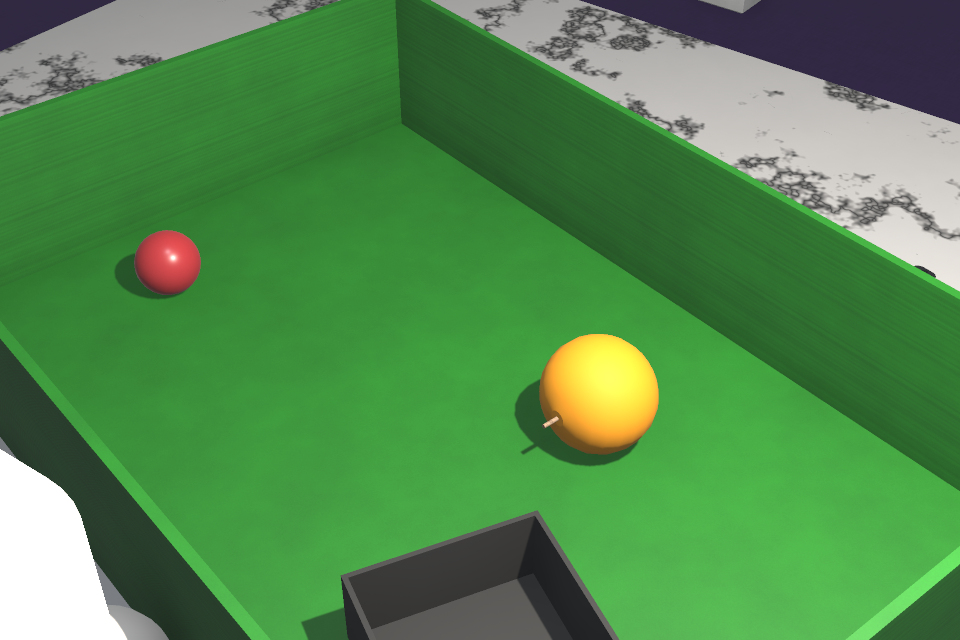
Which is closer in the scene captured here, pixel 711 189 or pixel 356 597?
pixel 356 597

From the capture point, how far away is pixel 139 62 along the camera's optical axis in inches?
44.48

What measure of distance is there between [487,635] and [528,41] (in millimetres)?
650

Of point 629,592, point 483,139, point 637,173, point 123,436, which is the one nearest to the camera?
point 629,592

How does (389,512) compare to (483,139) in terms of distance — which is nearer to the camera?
(389,512)

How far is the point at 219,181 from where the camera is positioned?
3.123 feet

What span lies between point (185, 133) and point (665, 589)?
0.47 metres

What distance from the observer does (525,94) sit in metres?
0.89

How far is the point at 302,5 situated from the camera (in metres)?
1.22

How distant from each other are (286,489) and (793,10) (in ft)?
8.54

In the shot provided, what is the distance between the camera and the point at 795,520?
71.0 cm

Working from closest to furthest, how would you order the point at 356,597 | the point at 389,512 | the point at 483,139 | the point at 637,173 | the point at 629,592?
the point at 356,597
the point at 629,592
the point at 389,512
the point at 637,173
the point at 483,139

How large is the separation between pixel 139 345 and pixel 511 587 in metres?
0.31

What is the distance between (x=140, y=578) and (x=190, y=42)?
658 mm

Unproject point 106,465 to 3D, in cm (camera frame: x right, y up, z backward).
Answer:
(-16.7, -6.5, -58.2)

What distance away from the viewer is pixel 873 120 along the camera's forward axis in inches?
41.18

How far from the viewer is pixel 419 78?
993mm

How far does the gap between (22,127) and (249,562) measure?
0.33m

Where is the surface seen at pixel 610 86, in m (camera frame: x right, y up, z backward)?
(0.109, 0.195, -1.092)

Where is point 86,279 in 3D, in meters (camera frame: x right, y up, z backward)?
(-0.266, 0.027, -0.883)

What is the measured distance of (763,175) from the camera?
38.74 inches

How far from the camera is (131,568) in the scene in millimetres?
629

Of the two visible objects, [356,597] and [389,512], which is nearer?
[356,597]
